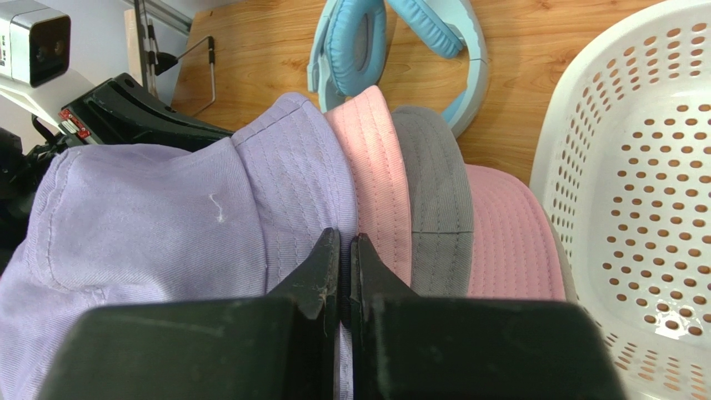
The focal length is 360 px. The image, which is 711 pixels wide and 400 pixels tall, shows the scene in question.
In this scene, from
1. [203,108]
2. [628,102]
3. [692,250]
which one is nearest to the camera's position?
[692,250]

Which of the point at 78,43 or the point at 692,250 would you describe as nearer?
the point at 692,250

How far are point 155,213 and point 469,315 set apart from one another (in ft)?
0.436

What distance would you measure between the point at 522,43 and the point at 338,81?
0.628 feet

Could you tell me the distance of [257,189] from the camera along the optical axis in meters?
0.146

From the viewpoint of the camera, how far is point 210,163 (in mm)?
154

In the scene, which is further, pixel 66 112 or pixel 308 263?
pixel 66 112

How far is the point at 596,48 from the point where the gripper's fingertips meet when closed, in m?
0.228

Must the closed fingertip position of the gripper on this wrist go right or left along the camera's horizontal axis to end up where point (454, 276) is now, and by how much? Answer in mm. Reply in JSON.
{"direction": "right", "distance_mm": 47}

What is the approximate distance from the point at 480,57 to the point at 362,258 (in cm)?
27.6

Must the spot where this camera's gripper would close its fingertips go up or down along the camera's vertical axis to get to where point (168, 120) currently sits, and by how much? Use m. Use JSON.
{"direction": "up", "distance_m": 0.077}

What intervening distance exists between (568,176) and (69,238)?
0.992ft

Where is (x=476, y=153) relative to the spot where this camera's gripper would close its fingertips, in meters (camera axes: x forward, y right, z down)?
(0.211, 0.128, -0.063)

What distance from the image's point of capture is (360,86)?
0.417 m

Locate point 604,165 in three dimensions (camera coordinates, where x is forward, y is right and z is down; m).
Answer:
(0.293, 0.209, -0.028)

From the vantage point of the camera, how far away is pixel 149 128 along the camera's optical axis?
0.827 ft

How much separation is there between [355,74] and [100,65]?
62.6 cm

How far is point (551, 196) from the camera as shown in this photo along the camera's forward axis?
0.821 feet

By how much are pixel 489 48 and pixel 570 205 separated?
7.45 inches

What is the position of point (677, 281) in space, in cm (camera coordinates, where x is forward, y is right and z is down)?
(25.7, 23.7, 6.0)

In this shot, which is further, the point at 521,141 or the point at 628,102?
the point at 521,141

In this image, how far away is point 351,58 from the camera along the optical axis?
38.5cm

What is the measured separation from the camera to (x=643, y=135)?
28.2 cm

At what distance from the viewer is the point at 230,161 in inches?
5.93

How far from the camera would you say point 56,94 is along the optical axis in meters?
0.238

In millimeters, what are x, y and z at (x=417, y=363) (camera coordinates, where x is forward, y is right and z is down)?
(31, 6, 14)

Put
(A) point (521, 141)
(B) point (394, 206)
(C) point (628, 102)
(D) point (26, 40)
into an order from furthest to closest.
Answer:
1. (A) point (521, 141)
2. (C) point (628, 102)
3. (D) point (26, 40)
4. (B) point (394, 206)
